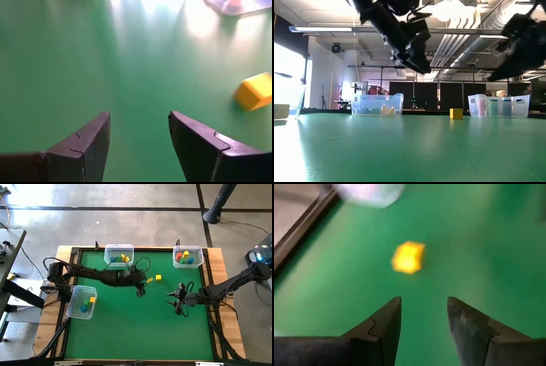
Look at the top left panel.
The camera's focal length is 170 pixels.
Question: Determine the axial distance between the fingertips and the block at column 260, row 91.
Answer: Around 9 centimeters.

Question: is the block at column 260, row 91 more right than the gripper fingers
Answer yes or no.
Answer: Yes.

